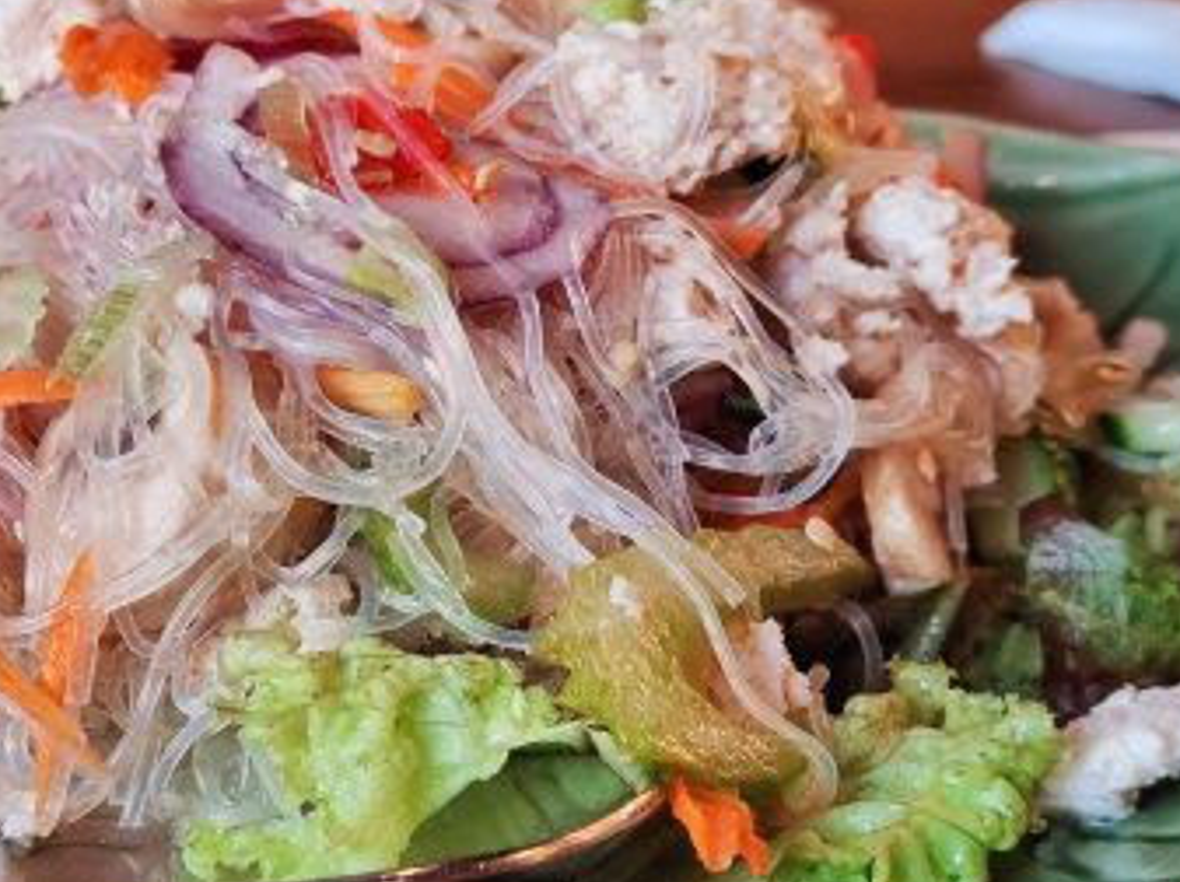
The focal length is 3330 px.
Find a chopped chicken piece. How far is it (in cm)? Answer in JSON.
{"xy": [695, 85], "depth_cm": 36.6}
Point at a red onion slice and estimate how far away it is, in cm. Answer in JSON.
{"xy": [323, 222], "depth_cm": 35.2}
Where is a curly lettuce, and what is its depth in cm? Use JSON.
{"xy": [358, 750], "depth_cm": 32.1}
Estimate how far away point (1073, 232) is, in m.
0.440
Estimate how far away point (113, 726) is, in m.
0.347
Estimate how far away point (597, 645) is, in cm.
32.9
